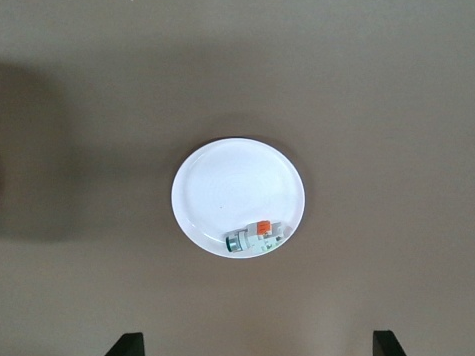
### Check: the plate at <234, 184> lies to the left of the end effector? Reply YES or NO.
YES

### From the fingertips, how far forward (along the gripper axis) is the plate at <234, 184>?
386 millimetres

